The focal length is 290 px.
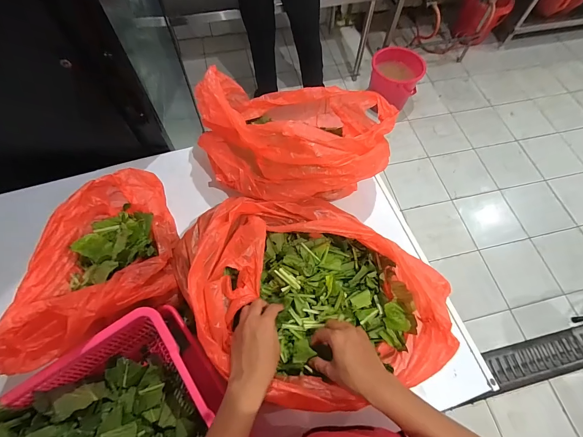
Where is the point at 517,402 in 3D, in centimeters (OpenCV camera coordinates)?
(97.1, 79.1, 126.2)

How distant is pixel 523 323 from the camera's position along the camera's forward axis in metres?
1.400

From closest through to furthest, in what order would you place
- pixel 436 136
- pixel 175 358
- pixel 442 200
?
pixel 175 358
pixel 442 200
pixel 436 136

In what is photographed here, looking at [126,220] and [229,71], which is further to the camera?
[229,71]

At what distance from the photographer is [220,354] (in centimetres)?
41.9

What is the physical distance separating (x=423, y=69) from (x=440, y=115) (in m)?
0.348

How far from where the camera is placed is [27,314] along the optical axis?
37.5cm

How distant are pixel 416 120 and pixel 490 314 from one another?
1.221 m

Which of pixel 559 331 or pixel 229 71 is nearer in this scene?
pixel 559 331

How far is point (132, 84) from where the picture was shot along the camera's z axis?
0.557m

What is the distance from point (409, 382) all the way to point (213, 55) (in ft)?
7.820

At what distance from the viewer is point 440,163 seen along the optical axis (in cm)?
179.8

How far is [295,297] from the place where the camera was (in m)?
0.493

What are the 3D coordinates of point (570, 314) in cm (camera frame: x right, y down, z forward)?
(135.0, 46.7, 142.1)

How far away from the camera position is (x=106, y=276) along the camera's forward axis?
47.3 centimetres

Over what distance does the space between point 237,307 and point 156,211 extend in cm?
25.8

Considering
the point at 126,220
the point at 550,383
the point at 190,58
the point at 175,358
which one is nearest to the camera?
the point at 175,358

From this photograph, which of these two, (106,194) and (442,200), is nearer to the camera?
(106,194)

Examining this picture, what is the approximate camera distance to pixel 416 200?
168.9 centimetres

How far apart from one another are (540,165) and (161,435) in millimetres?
2401

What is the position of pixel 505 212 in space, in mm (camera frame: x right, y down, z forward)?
(1225, -35, 1676)

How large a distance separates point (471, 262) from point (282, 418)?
1.435m

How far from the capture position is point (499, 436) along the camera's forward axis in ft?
3.893
